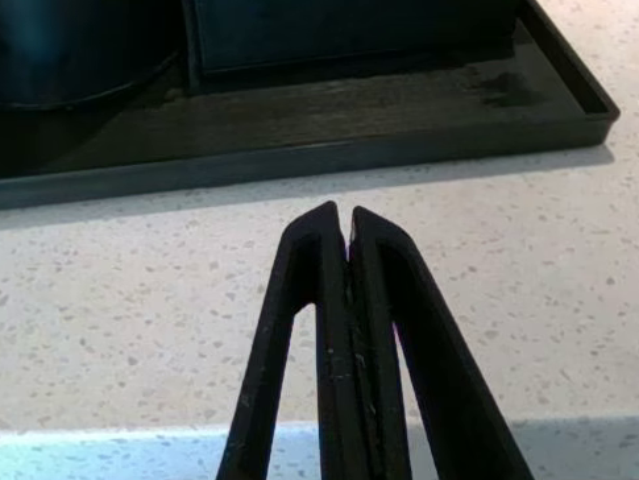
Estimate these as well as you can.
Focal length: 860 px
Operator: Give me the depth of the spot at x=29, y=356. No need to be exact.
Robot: 0.31 meters
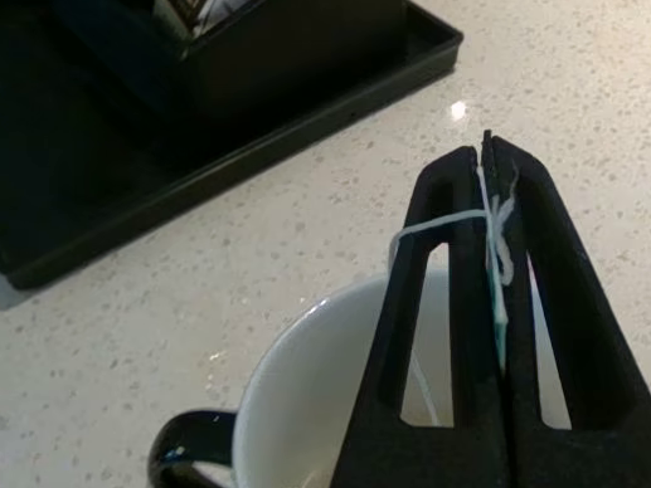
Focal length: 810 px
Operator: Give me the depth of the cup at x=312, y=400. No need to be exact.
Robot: 0.20 meters
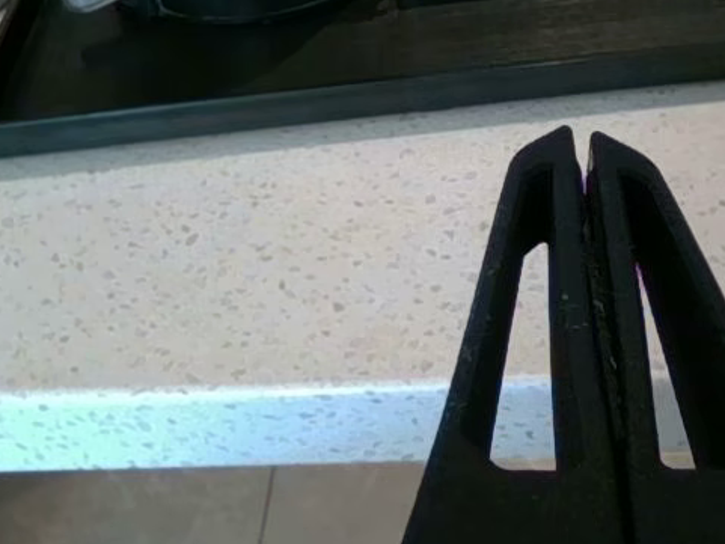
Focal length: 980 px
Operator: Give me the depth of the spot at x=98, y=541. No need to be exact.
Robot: 1.21 meters
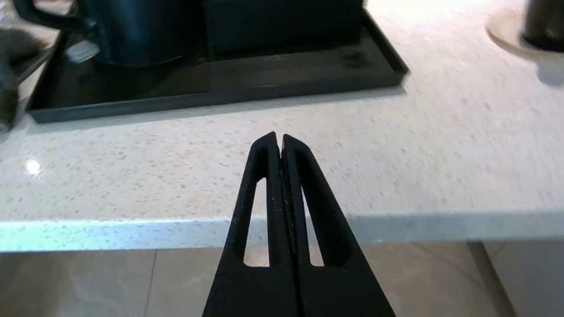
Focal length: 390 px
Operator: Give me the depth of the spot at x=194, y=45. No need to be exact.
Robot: 0.41 meters
